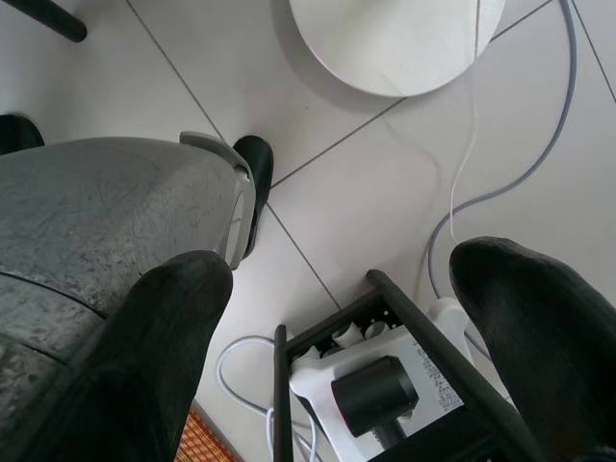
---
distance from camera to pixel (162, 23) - 0.568 m
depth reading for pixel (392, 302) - 0.593 m
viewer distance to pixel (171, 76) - 0.584 m
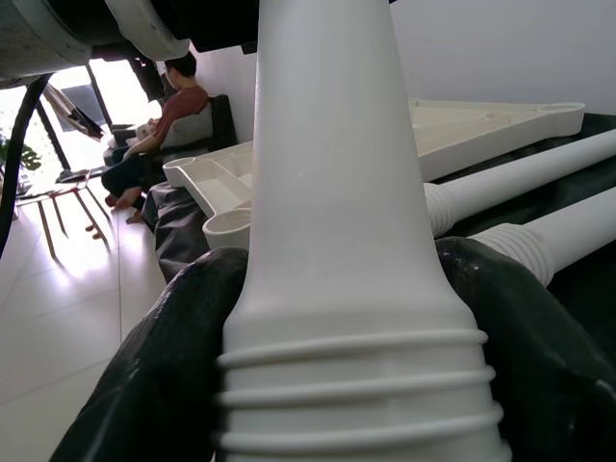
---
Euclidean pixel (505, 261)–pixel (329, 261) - 0.033 m
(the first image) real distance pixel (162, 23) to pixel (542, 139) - 0.633 m
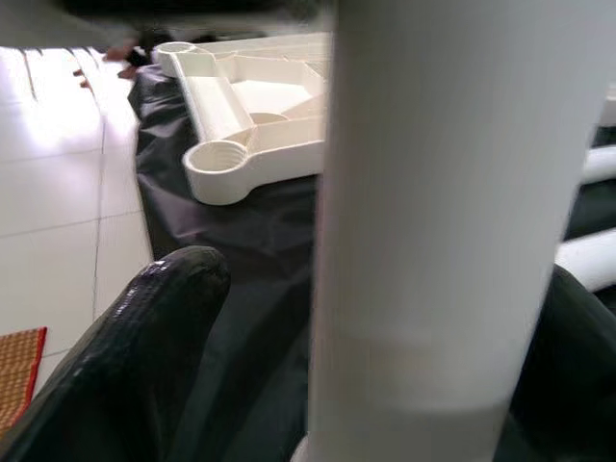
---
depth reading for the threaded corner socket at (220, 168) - 0.299 m
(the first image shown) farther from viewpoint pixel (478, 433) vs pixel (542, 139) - Pixel (542, 139)
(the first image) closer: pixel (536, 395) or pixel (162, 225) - Pixel (536, 395)
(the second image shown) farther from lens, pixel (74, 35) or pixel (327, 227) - Pixel (74, 35)
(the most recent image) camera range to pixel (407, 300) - 0.060 m
